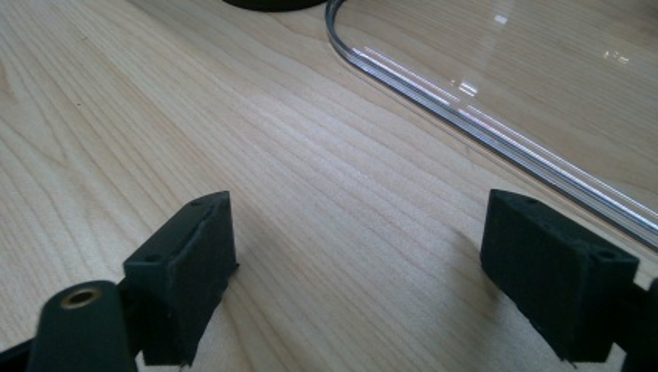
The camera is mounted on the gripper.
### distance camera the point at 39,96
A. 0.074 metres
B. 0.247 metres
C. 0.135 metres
C. 0.135 metres

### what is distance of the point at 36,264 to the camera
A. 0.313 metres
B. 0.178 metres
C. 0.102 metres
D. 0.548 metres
C. 0.102 metres

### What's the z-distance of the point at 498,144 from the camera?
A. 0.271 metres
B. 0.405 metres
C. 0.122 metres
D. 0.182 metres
C. 0.122 metres

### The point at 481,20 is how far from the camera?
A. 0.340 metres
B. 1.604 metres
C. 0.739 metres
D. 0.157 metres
D. 0.157 metres

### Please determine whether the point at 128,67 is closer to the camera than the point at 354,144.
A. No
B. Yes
A. No

